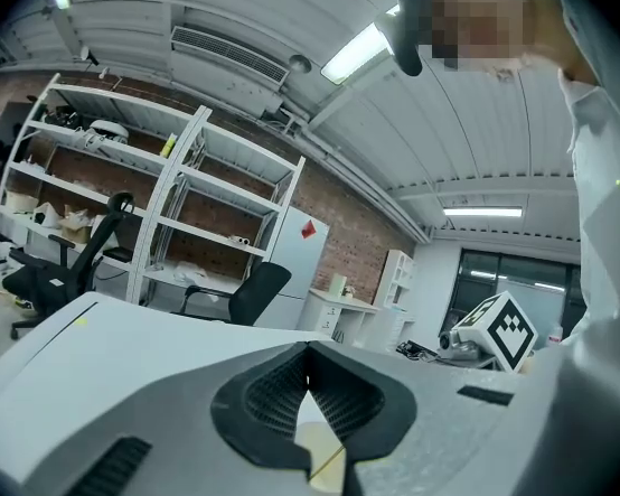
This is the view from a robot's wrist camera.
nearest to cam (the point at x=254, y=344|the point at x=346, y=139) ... the point at x=254, y=344
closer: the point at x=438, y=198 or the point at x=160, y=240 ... the point at x=160, y=240
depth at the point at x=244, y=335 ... 0.44 m
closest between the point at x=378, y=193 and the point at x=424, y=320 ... the point at x=378, y=193
